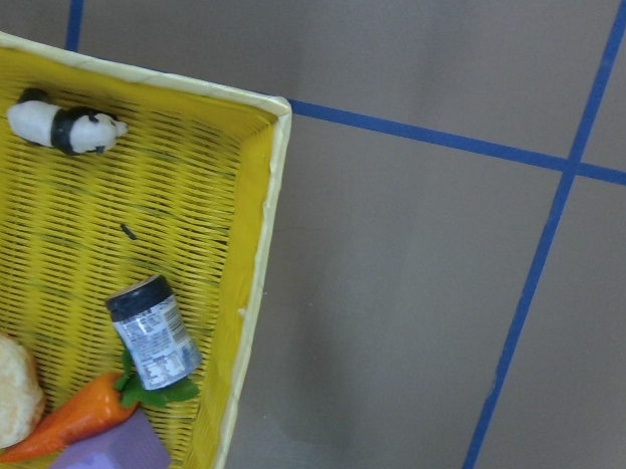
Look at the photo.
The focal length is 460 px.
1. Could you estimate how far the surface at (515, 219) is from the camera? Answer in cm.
Close to 37.4 centimetres.
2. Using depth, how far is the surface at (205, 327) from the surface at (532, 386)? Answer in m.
The distance is about 0.287 metres.
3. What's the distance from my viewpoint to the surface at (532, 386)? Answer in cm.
40.3 centimetres or so.
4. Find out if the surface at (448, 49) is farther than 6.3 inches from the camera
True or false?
true
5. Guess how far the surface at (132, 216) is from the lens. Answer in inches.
14.8 inches from the camera.
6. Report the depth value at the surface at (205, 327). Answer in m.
0.392 metres, roughly.
